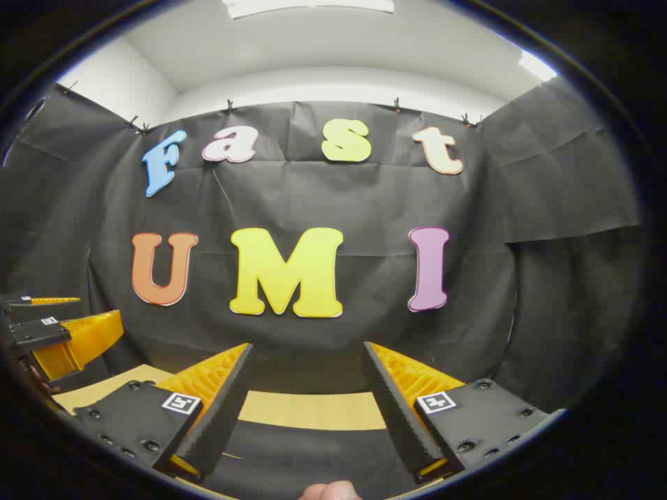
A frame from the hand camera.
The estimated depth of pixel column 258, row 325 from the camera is 59.9 cm.
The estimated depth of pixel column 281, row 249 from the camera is 66.0 cm.
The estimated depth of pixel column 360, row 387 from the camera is 62.2 cm.
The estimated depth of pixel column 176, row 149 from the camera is 70.0 cm.
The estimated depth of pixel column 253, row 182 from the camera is 69.2 cm.
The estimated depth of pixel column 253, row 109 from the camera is 78.0 cm.
